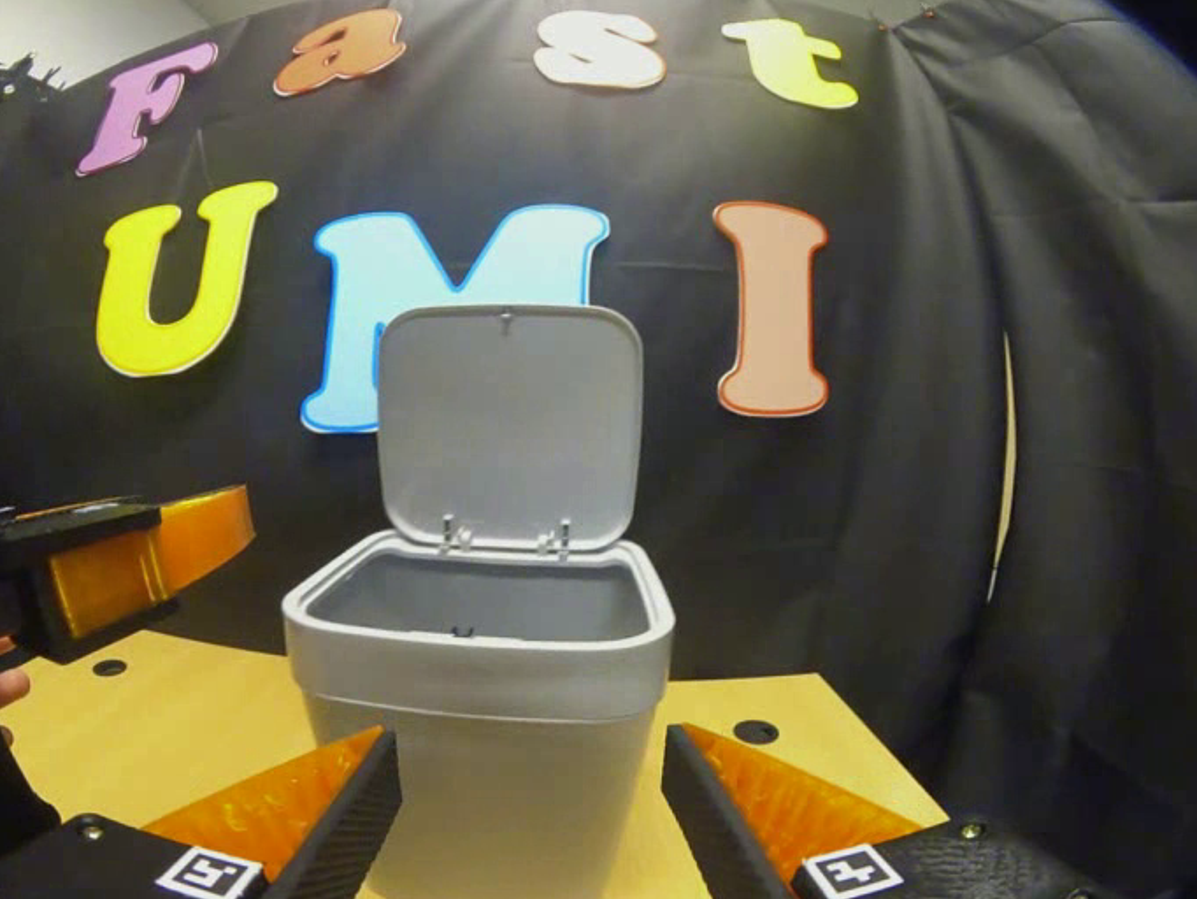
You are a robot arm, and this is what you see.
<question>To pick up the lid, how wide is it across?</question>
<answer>18.6 centimetres.</answer>
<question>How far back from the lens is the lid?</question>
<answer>37.5 centimetres.</answer>
